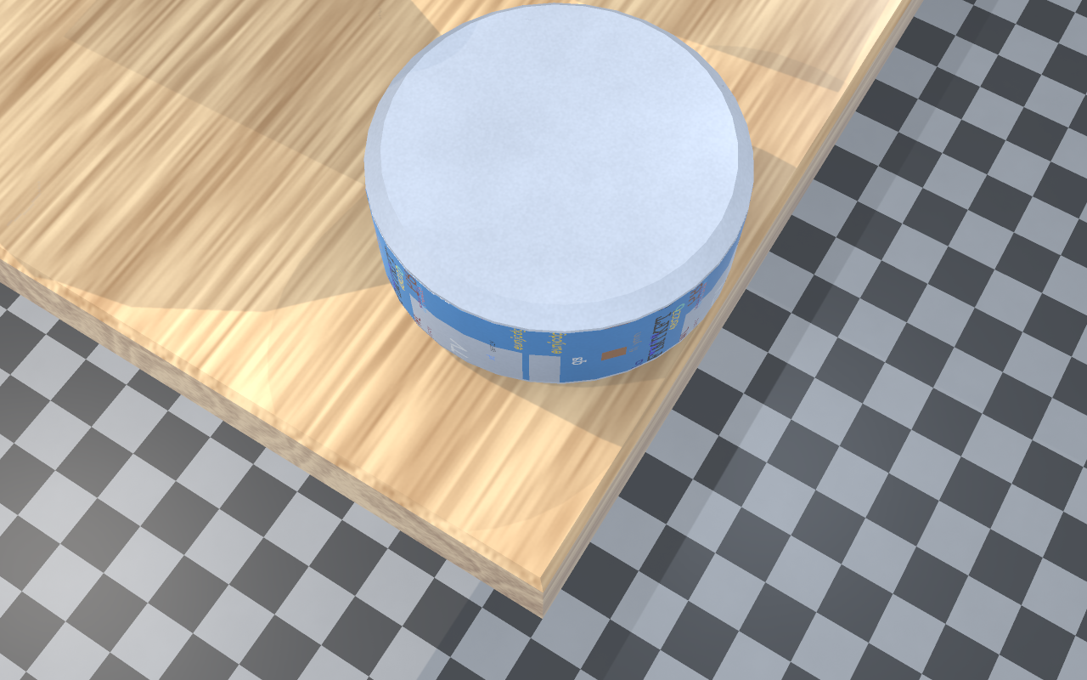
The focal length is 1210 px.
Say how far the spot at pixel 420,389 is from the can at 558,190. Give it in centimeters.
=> 5.6
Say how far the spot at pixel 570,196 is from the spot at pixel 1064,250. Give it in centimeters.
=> 96.9
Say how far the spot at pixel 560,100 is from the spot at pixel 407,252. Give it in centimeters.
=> 4.9
